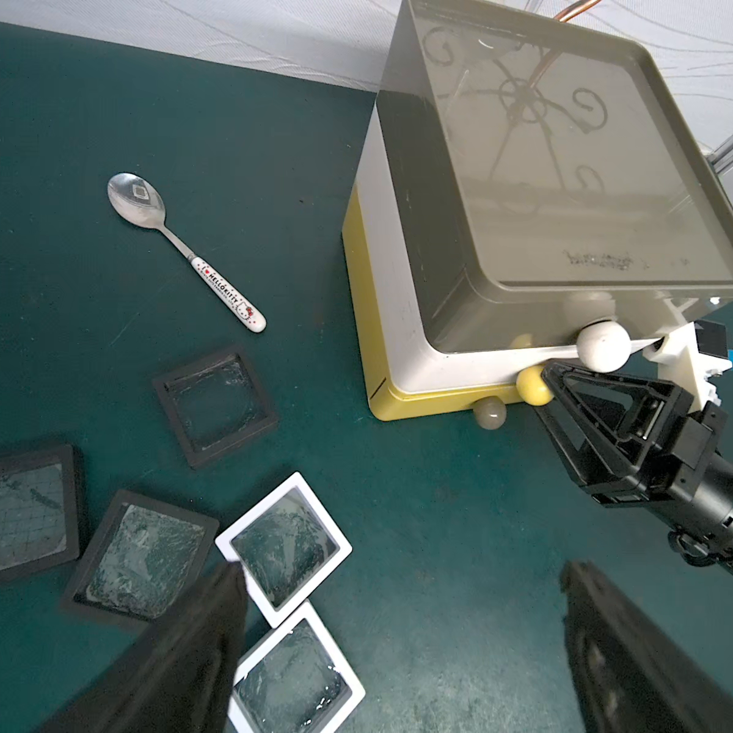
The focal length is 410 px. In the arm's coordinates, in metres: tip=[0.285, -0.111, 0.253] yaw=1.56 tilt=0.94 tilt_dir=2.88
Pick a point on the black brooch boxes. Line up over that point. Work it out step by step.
Black brooch boxes: pixel (7, 520)
Spot straight below the gripper: (303, 568)
Gap right in the image ≈ -0.186 m
Gap up in the image ≈ 0.027 m
Image right, in the arm's axes = (cos(yaw), sin(yaw)) = (cos(1.56), sin(1.56)) = (0.011, 1.000)
Image up, in the arm's axes = (-sin(yaw), cos(yaw)) = (-1.000, 0.011)
Move = gap right × image right + gap up × image up = -0.186 × (0.011, 1.000) + 0.027 × (-1.000, 0.011) = (-0.029, -0.186) m
New position = tip + move = (0.285, -0.111) + (-0.029, -0.186) = (0.256, -0.297) m
Length of the move = √((-0.029)² + (-0.186)²) = 0.188 m
Already lined up (within 0.02 m)? 0.188 ≥ 0.02, so no
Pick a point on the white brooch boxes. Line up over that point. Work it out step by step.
White brooch boxes: pixel (286, 550)
Spot straight below the gripper: (303, 568)
Gap right in the image ≈ -0.013 m
Gap up in the image ≈ 0.011 m
Image right, in the arm's axes = (cos(yaw), sin(yaw)) = (cos(1.56), sin(1.56)) = (0.011, 1.000)
Image up, in the arm's axes = (-sin(yaw), cos(yaw)) = (-1.000, 0.011)
Move = gap right × image right + gap up × image up = -0.013 × (0.011, 1.000) + 0.011 × (-1.000, 0.011) = (-0.011, -0.013) m
New position = tip + move = (0.285, -0.111) + (-0.011, -0.013) = (0.274, -0.124) m
Length of the move = √((-0.011)² + (-0.013)²) = 0.017 m
Already lined up (within 0.02 m)? 0.017 < 0.02, so yes
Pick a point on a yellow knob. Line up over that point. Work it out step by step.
Yellow knob: pixel (529, 384)
Spot straight below the gripper: (303, 568)
Gap right in the image ≈ 0.137 m
Gap up in the image ≈ 0.110 m
Image right, in the arm's axes = (cos(yaw), sin(yaw)) = (cos(1.56), sin(1.56)) = (0.011, 1.000)
Image up, in the arm's axes = (-sin(yaw), cos(yaw)) = (-1.000, 0.011)
Move = gap right × image right + gap up × image up = 0.137 × (0.011, 1.000) + 0.110 × (-1.000, 0.011) = (-0.108, 0.138) m
New position = tip + move = (0.285, -0.111) + (-0.108, 0.138) = (0.177, 0.027) m
Length of the move = √((-0.108)² + 0.138²) = 0.175 m
Already lined up (within 0.02 m)? 0.175 ≥ 0.02, so no
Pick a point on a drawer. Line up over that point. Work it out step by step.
Drawer: pixel (555, 160)
Spot straight below the gripper: (303, 568)
Gap right in the image ≈ 0.098 m
Gap up in the image ≈ 0.192 m
Image right, in the arm's axes = (cos(yaw), sin(yaw)) = (cos(1.56), sin(1.56)) = (0.011, 1.000)
Image up, in the arm's axes = (-sin(yaw), cos(yaw)) = (-1.000, 0.011)
Move = gap right × image right + gap up × image up = 0.098 × (0.011, 1.000) + 0.192 × (-1.000, 0.011) = (-0.191, 0.100) m
New position = tip + move = (0.285, -0.111) + (-0.191, 0.100) = (0.094, -0.011) m
Length of the move = √((-0.191)² + 0.100²) = 0.216 m
Already lined up (within 0.02 m)? 0.216 ≥ 0.02, so no
